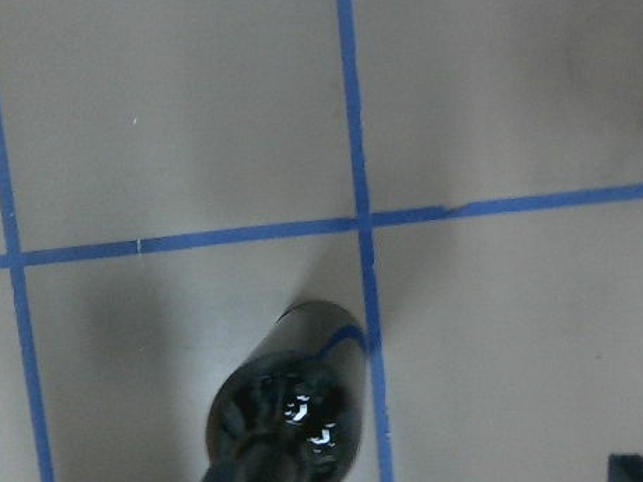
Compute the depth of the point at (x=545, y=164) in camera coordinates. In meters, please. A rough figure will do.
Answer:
0.43 m
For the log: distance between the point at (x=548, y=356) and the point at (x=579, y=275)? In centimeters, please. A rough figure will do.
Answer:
6 cm
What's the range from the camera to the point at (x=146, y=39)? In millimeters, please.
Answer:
452 mm
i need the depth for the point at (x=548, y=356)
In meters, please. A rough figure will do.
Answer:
0.45 m
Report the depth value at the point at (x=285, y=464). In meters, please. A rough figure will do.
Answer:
0.28 m
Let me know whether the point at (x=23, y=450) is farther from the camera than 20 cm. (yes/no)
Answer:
yes
